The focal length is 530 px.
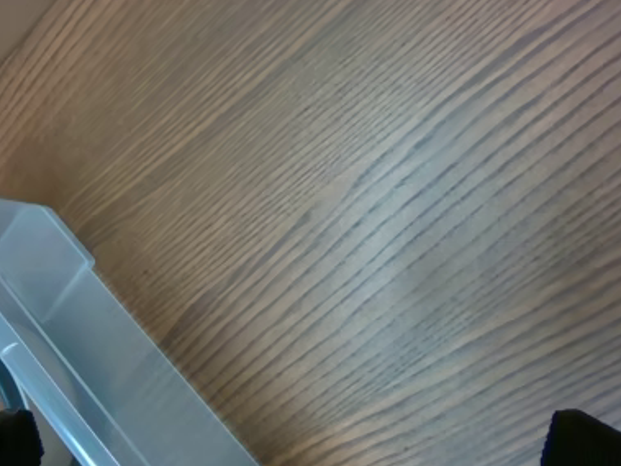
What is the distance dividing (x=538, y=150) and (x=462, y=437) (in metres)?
0.173

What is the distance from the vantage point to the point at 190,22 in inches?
14.35

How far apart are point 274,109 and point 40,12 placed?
0.210 m

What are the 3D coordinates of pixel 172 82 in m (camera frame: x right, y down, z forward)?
(-0.097, -0.105, 0.371)

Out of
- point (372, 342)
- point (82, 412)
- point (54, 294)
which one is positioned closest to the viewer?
point (82, 412)

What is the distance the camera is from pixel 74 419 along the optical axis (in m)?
0.257

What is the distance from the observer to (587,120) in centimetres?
29.6

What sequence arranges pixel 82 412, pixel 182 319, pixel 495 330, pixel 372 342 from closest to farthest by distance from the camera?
pixel 82 412
pixel 495 330
pixel 372 342
pixel 182 319

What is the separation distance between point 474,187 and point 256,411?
203 millimetres

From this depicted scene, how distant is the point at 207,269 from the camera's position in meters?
0.368

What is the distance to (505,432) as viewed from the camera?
313 mm

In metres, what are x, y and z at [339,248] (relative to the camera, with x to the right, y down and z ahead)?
(0.018, 0.010, 0.339)

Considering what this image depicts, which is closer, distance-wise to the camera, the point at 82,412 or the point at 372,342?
the point at 82,412

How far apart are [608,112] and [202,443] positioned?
1.082 ft

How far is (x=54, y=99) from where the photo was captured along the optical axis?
0.401m

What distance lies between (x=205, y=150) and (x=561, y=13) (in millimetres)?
228

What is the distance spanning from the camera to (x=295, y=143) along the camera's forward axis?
0.345m

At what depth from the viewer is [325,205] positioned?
34.1cm

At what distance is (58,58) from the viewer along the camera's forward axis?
1.310 ft

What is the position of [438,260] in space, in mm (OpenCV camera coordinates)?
(76, 16, 321)

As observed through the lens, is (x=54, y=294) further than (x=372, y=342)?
Yes

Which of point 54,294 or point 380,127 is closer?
point 380,127

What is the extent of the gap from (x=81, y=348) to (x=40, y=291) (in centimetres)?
5.5
